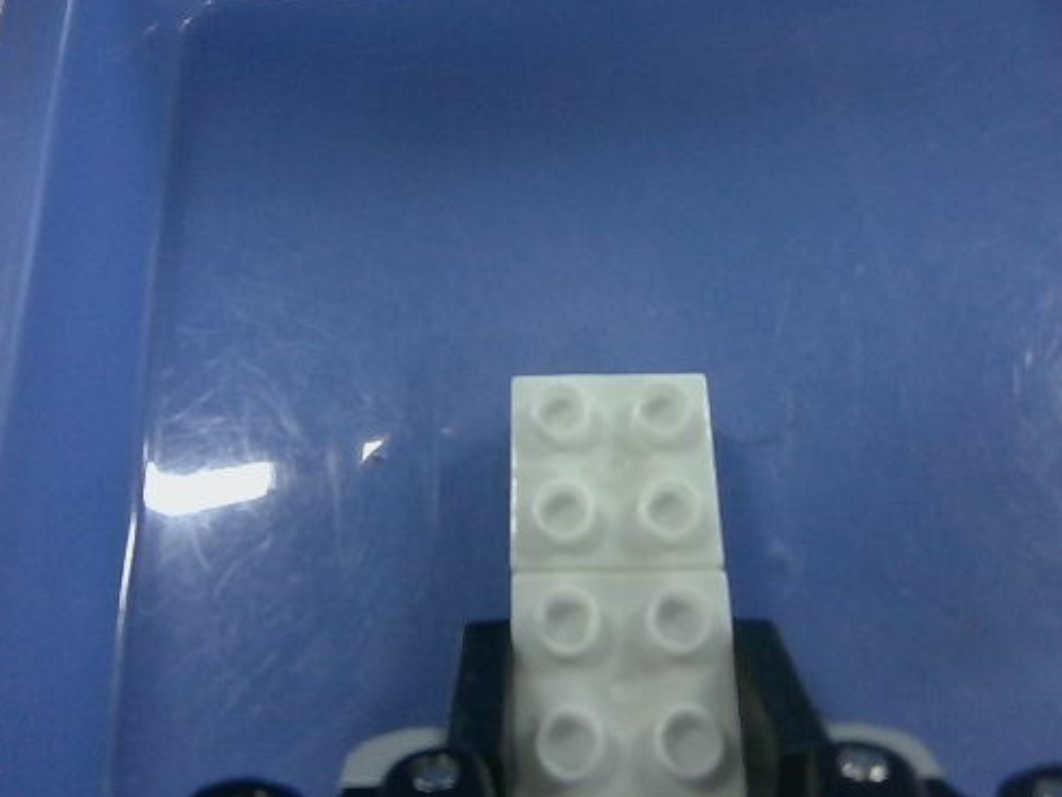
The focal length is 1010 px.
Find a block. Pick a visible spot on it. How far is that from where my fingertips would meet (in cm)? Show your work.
Where the fingertips would meet: at (619, 685), depth ≈ 16.0 cm
Block: at (615, 489), depth ≈ 15.5 cm
Forward = object depth - fingertip depth = 15.5 - 16.0 = -0.5 cm
Right of the fingertips ≈ -0.1 cm
Down from the fingertips ≈ -3.2 cm
Distance = √(forward² + right² + down²) = √((-0.5)² + (-0.1)² + (-3.2)²) = 3.2 cm
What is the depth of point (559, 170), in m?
0.212
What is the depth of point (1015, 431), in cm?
18.1
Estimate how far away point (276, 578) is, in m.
0.170
